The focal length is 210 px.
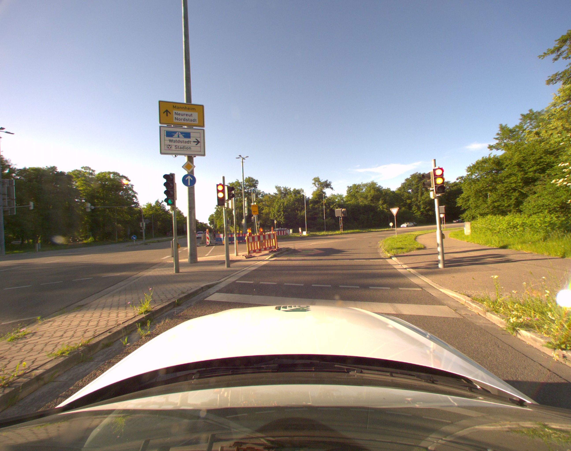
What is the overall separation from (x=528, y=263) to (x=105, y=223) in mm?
75702

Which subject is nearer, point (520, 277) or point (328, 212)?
point (520, 277)

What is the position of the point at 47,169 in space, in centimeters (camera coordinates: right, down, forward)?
(-5143, -1160, 4539)

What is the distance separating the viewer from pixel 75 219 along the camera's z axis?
1840 inches

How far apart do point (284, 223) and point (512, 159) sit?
4263 cm

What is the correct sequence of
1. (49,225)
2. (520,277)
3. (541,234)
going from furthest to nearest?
(49,225) > (541,234) > (520,277)

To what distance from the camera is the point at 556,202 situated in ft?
35.0

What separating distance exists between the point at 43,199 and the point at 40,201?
1.18m

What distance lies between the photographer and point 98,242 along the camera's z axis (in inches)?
2187

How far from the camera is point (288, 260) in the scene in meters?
9.42

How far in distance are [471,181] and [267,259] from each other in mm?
25146

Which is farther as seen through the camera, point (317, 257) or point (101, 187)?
point (101, 187)

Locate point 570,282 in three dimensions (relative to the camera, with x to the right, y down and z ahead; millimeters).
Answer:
(5988, 1225, 4549)

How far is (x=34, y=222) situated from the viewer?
3812 cm

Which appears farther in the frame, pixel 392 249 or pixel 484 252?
pixel 392 249

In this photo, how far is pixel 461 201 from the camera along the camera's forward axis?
24.2m

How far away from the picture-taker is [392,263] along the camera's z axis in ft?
27.0

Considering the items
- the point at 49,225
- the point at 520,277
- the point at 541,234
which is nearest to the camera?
the point at 520,277

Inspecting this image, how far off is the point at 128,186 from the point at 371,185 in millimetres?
83784

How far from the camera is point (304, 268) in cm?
764

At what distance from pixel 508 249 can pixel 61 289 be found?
15.9 metres

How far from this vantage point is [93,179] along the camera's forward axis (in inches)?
2131

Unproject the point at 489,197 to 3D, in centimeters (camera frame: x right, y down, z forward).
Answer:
(2020, -267, 2154)
